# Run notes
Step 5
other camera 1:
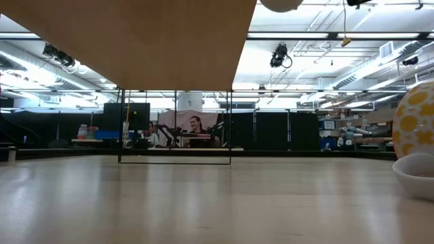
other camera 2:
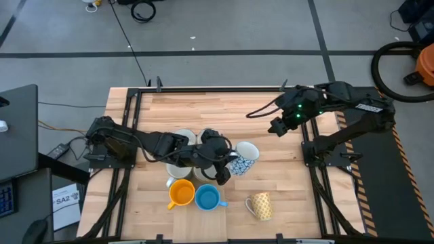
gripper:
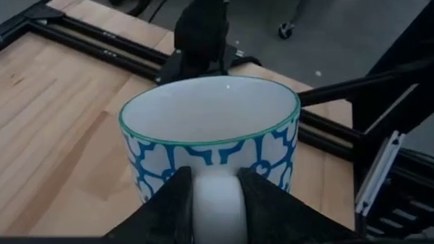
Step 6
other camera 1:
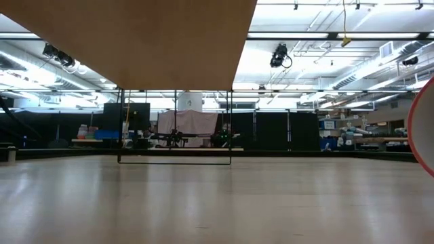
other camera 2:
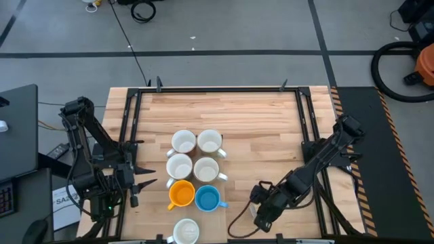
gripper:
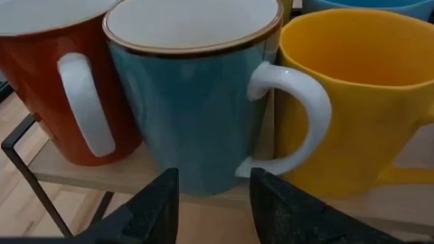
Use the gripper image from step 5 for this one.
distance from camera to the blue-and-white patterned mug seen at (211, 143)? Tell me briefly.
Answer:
About 10.0 centimeters from the camera.
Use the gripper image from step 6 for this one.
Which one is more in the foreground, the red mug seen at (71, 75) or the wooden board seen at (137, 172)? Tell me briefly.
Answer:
The red mug is closest.
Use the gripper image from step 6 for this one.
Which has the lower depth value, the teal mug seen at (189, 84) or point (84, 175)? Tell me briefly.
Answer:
I'd say the teal mug seen at (189, 84).
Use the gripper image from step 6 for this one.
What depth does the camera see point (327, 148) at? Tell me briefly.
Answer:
16.0 centimeters or so.
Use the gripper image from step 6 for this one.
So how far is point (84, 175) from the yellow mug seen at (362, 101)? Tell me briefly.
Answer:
Around 19.6 centimeters.
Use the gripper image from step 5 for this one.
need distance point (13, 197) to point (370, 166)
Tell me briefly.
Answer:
That's roughly 57.9 centimeters.
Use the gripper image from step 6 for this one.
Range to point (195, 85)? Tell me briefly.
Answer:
It's 13.4 centimeters away.
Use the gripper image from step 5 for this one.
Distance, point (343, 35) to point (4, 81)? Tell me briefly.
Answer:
That's roughly 290.1 centimeters.
